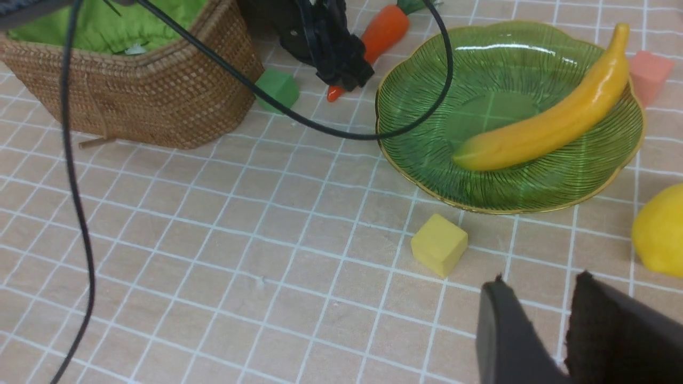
Question: What distance separates the lemon located at (x=661, y=234) from the camera?
[a] 36 cm
[b] 104 cm
[c] 177 cm
[d] 61 cm
Answer: a

Question: Which is nearer to us in this shot, the surface at (x=639, y=361) or the surface at (x=202, y=296)?
[a] the surface at (x=202, y=296)
[b] the surface at (x=639, y=361)
Answer: b

Question: So how far away from us is the surface at (x=130, y=289) in this picture?
[a] 100 cm
[b] 49 cm
[c] 206 cm
[d] 24 cm
Answer: b

Question: Estimate how far from the lens the surface at (x=59, y=132) is.
[a] 43 cm
[b] 99 cm
[c] 28 cm
[d] 65 cm
Answer: d

Question: Tell me the distance from the viewpoint to the surface at (x=310, y=216).
[a] 84 cm
[b] 49 cm
[c] 29 cm
[d] 17 cm
Answer: b

